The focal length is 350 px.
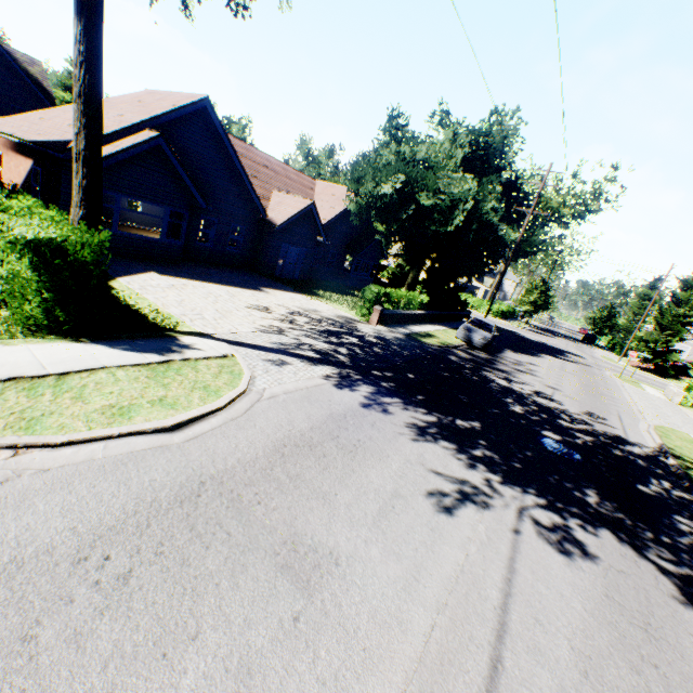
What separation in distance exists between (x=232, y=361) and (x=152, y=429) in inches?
127

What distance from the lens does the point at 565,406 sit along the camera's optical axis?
14289 mm

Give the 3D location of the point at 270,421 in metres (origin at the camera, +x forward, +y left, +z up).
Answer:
(6.48, 1.43, -1.41)

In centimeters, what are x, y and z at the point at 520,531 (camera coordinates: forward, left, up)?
(570, -286, -304)

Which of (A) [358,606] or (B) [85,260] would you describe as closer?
(A) [358,606]

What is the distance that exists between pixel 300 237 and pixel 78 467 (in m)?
21.4

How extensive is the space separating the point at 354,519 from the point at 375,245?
2950cm

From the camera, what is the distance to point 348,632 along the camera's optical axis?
3.40 meters

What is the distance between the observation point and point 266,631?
320 centimetres

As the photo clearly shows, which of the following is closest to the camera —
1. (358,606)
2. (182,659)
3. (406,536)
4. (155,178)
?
(182,659)

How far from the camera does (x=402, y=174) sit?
70.0 ft

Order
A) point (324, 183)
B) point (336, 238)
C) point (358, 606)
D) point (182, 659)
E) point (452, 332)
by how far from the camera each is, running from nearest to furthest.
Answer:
point (182, 659) < point (358, 606) < point (452, 332) < point (336, 238) < point (324, 183)

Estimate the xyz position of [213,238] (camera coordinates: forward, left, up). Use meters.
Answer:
(19.75, 7.56, 6.14)

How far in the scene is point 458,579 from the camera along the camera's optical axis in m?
4.40

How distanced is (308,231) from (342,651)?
23.6m

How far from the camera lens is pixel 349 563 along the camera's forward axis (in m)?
4.14

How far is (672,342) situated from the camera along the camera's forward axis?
37.4 m

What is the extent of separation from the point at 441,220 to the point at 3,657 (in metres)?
24.5

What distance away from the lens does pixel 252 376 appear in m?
8.05

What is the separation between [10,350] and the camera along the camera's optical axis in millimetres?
5957

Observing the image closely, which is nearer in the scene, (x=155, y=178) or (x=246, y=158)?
(x=155, y=178)

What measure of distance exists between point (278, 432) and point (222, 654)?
3.47 m

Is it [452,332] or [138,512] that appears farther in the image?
[452,332]
